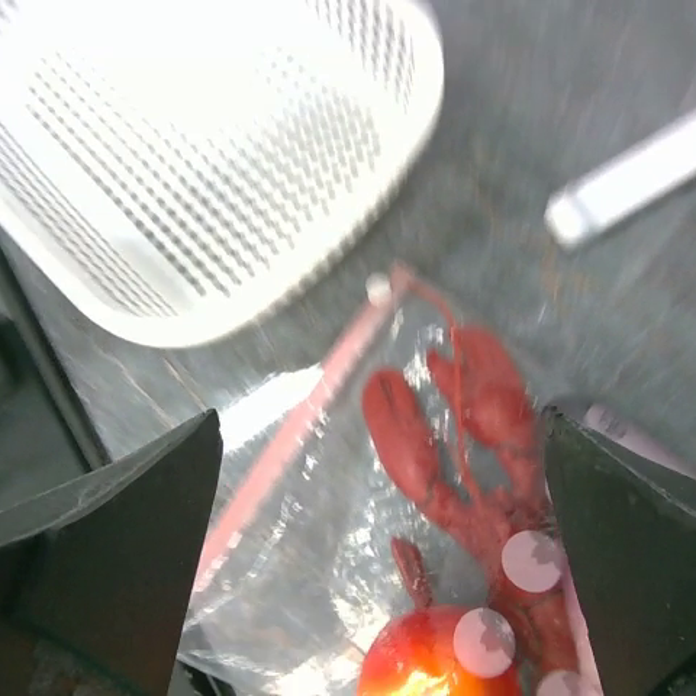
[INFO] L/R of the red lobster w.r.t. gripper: Right
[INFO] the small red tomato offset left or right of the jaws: Right 0.012 m
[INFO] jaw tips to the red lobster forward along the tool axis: 0.117 m
